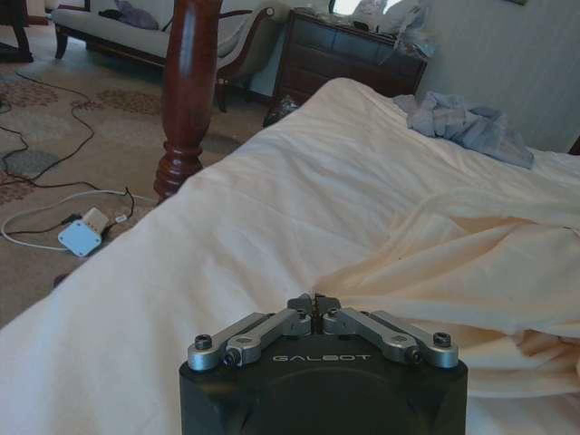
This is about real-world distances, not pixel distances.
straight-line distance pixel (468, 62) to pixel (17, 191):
3.40 metres
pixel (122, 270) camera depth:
0.26 metres
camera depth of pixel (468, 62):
3.12 metres
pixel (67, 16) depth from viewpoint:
2.93 metres
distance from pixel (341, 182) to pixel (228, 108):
2.84 metres
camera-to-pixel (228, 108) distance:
3.13 metres
